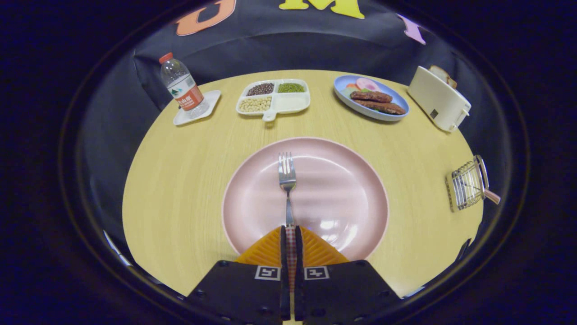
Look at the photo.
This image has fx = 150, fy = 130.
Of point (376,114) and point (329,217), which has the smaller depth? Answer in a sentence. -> The closer one is point (329,217).
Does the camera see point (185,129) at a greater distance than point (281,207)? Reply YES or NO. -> YES.
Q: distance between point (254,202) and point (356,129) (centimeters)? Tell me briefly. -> Straight line: 23.5cm.
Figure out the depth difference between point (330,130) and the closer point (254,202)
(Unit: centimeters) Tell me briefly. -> 7.2cm more distance.
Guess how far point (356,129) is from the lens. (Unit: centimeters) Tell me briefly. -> 25.6cm.
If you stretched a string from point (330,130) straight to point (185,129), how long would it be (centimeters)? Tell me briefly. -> Just about 33.6cm.
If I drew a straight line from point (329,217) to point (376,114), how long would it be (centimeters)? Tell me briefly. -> Just about 24.4cm.
